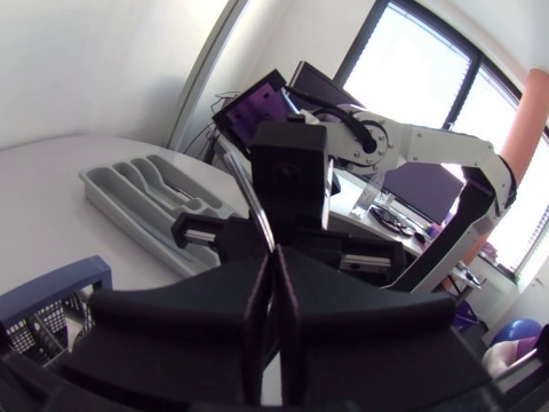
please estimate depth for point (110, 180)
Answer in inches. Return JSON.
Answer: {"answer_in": 19.9}
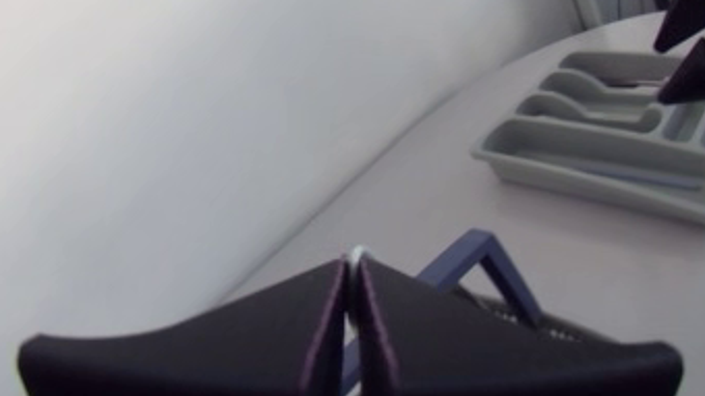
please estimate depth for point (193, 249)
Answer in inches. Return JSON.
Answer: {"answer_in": 28.8}
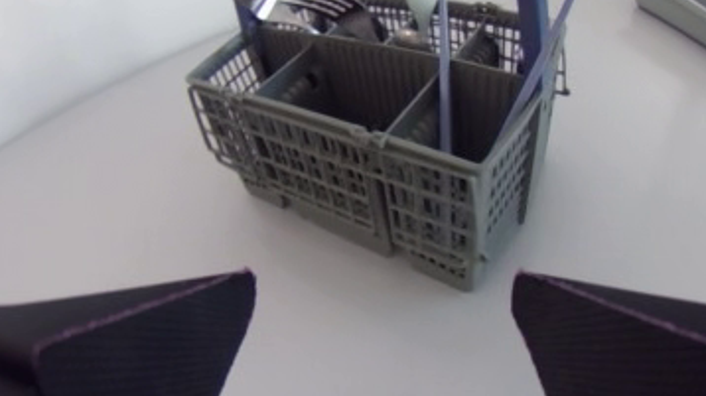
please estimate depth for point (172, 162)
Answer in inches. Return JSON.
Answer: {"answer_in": 16.7}
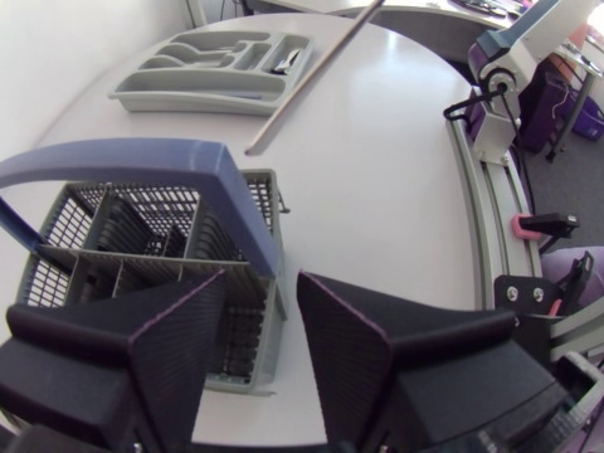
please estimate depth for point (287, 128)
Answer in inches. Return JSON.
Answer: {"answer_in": 15.8}
